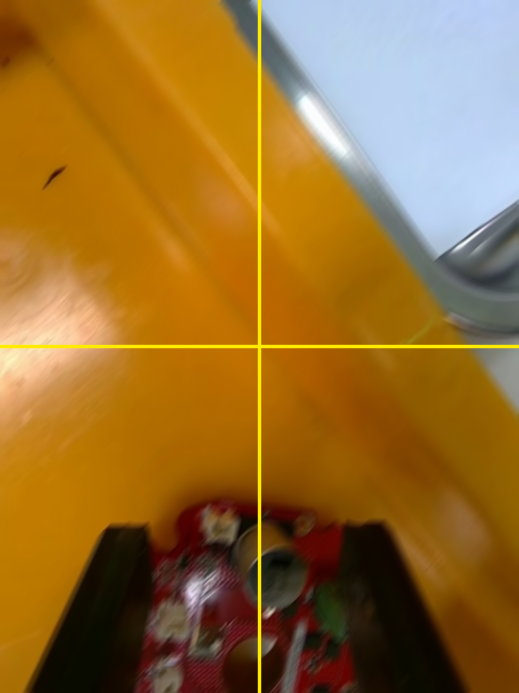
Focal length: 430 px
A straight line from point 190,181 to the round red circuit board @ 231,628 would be 0.117 metres long.
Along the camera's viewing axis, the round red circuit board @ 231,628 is 0.117 metres out.
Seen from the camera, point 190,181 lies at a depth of 0.087 metres.
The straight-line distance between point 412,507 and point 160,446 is 0.073 metres.
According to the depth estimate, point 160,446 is 0.127 metres from the camera.
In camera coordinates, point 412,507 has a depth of 0.115 metres.
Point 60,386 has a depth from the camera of 0.124 metres.
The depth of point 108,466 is 0.125 metres.
